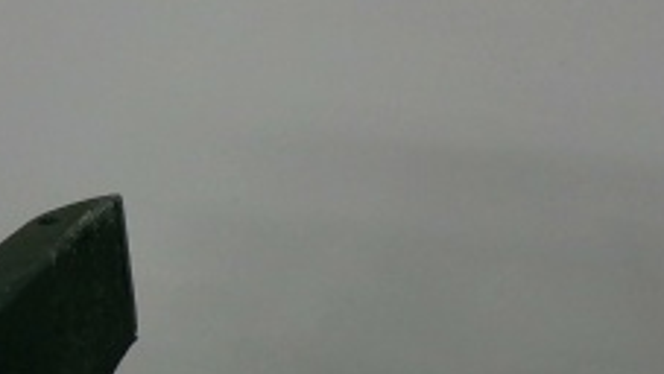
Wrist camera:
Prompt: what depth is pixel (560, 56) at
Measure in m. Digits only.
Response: 0.177

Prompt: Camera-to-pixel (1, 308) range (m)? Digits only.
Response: 0.063

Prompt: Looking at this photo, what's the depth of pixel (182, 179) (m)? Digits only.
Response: 0.161

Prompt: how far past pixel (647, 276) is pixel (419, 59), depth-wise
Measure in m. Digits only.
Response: 0.053

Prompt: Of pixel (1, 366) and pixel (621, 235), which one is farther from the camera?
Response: pixel (621, 235)

